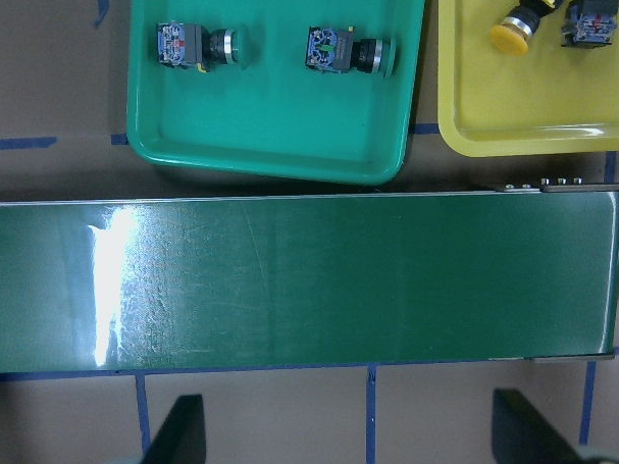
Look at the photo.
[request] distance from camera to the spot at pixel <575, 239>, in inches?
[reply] Estimated at 15.9 in.
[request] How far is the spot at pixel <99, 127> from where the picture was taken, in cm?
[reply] Its depth is about 45.2 cm.
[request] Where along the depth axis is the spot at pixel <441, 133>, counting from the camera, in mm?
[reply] Close to 431 mm.
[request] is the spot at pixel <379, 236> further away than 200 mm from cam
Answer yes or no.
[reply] Yes.
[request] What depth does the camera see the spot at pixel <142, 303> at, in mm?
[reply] It's about 411 mm away.
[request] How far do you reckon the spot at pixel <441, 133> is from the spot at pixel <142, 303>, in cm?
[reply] Roughly 30.7 cm.
